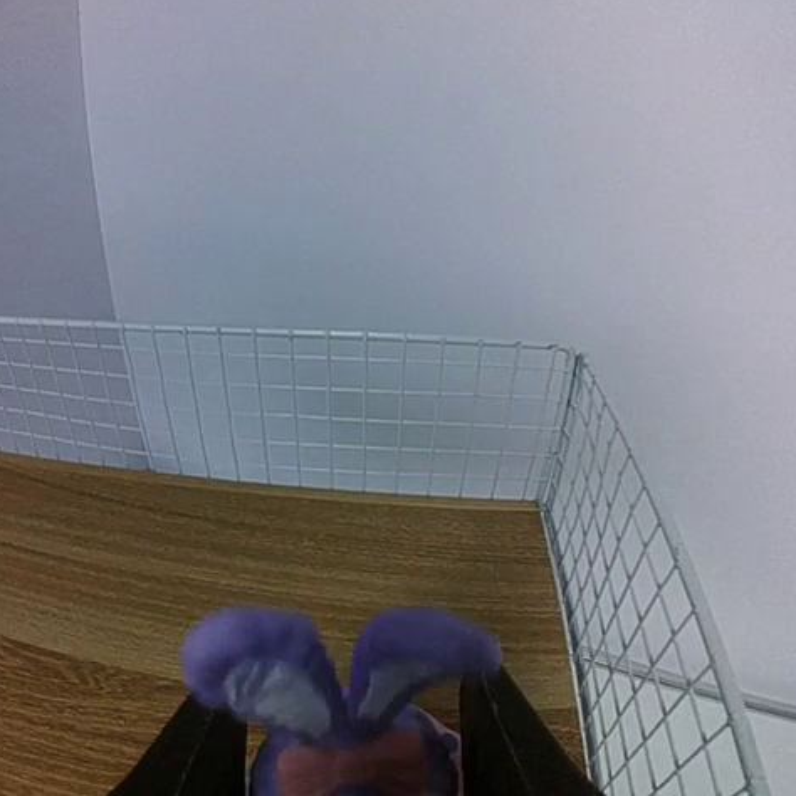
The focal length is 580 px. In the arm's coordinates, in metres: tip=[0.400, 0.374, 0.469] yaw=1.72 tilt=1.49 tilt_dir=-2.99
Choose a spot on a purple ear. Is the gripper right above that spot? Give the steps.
Purple ear: pixel (412, 649)
Where the gripper would land: (350, 688)
Error right in the picture ≈ 0.008 m
Error up in the picture ≈ -0.004 m
Picture right, in the arm's axes = (cos(yaw), sin(yaw)) = (cos(1.72), sin(1.72)) = (-0.149, 0.989)
Picture up, in the arm's axes = (-sin(yaw), cos(yaw)) = (-0.989, -0.149)
Move = error right × picture right + error up × picture up = 0.008 × (-0.149, 0.989) + (-0.004) × (-0.989, -0.149) = (0.003, 0.009) m
New position = tip + move = (0.400, 0.374) + (0.003, 0.009) = (0.403, 0.383) m
Length of the move = √(0.003² + 0.009²) = 0.009 m
Lined up (within 0.02 m)? 0.009 < 0.02, so yes
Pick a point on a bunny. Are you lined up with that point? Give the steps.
Bunny: pixel (360, 736)
Where the gripper would land: (350, 688)
Error right in the picture ≈ 0.002 m
Error up in the picture ≈ -0.009 m
Picture right, in the arm's axes = (cos(yaw), sin(yaw)) = (cos(1.72), sin(1.72)) = (-0.149, 0.989)
Picture up, in the arm's axes = (-sin(yaw), cos(yaw)) = (-0.989, -0.149)
Move = error right × picture right + error up × picture up = 0.002 × (-0.149, 0.989) + (-0.009) × (-0.989, -0.149) = (0.009, 0.003) m
New position = tip + move = (0.400, 0.374) + (0.009, 0.003) = (0.409, 0.377) m
Length of the move = √(0.009² + 0.003²) = 0.009 m
Lined up (within 0.02 m)? 0.009 < 0.02, so yes
